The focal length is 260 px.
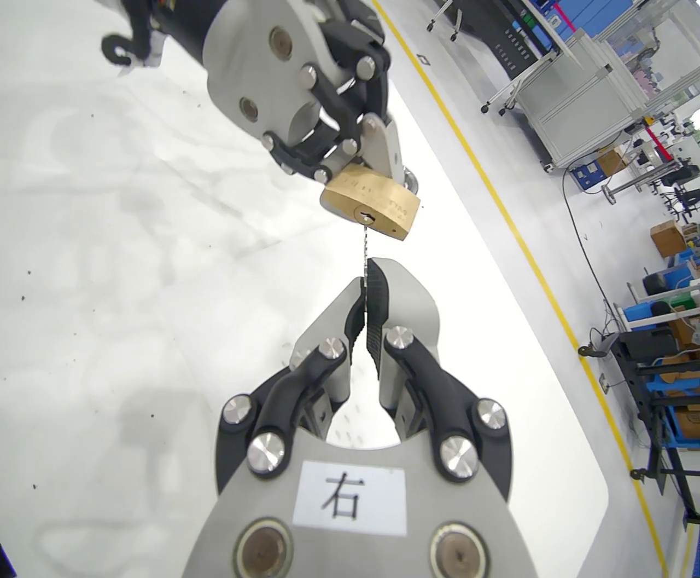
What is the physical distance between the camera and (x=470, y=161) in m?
1.923

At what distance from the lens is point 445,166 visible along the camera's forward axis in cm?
176.1

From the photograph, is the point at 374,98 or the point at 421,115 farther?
the point at 421,115

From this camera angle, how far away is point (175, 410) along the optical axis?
0.197 meters

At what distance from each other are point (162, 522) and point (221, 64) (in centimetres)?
30.4

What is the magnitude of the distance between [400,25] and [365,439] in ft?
10.427

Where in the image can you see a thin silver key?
(366, 252)

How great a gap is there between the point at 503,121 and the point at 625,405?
2.625 m

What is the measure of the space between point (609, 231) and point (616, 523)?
8.910ft

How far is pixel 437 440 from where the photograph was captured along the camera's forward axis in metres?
0.063

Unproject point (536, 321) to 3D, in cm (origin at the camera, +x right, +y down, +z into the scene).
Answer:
(114.2, 28.4, 162.4)

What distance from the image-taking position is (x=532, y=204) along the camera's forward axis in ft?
6.948

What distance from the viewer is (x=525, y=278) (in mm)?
1722

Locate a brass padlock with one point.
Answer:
[371,203]

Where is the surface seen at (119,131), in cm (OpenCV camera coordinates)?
(-24.4, -14.8, 24.3)

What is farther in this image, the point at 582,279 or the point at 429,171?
the point at 582,279

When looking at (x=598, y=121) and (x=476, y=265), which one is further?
(x=598, y=121)

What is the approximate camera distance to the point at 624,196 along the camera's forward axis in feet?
11.303

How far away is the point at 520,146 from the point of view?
239.9 cm
